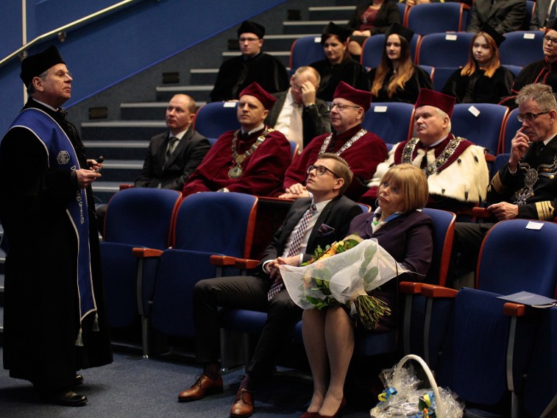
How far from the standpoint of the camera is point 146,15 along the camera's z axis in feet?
25.0

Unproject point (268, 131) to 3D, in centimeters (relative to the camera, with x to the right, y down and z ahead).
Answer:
(-7, -51, 517)

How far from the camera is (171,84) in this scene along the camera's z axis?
25.4 ft

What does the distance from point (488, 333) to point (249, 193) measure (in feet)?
6.81

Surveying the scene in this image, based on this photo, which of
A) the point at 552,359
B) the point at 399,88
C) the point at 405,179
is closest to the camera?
the point at 552,359

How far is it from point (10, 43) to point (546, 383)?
5.34 m

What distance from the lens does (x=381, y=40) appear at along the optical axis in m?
6.68

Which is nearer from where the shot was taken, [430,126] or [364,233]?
[364,233]

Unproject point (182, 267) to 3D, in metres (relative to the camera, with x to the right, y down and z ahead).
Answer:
(-0.51, 0.31, 4.21)

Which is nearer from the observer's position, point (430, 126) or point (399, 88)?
point (430, 126)

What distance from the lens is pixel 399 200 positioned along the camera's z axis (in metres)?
3.64

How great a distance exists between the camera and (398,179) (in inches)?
143

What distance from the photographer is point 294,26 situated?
845cm

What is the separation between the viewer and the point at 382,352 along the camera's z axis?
11.3 ft

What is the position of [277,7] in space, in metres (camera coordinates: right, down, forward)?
(-0.01, -2.22, 8.63)

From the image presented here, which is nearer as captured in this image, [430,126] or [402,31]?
[430,126]

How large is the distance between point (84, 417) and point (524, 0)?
5.39 m

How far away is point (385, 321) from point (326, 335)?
27cm

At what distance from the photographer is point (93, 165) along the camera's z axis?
3.72 metres

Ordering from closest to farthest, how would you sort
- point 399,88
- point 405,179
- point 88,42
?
point 405,179 → point 399,88 → point 88,42

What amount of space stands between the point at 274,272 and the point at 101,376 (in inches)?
41.9

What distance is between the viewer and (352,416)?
3.47 metres

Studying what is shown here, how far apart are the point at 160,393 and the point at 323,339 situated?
34.7 inches
